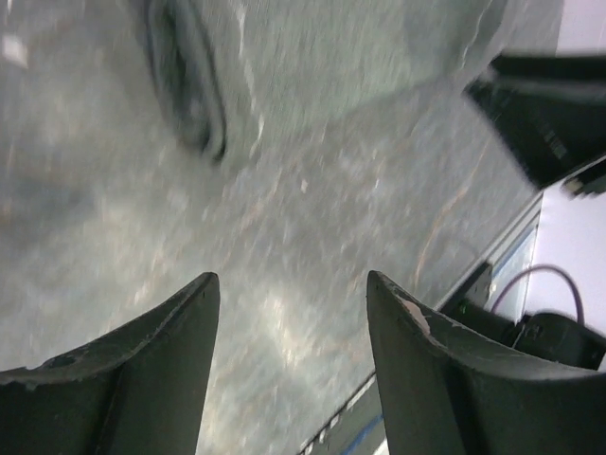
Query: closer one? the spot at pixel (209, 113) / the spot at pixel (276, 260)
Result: Comparing the spot at pixel (209, 113) and the spot at pixel (276, 260), the smaller distance from the camera belongs to the spot at pixel (209, 113).
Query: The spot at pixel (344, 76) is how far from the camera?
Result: The depth at the spot at pixel (344, 76) is 9.9 inches.
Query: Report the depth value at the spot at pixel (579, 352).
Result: Looking through the camera, the spot at pixel (579, 352) is about 15.8 inches away.
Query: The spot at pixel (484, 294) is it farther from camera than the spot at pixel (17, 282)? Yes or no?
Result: yes
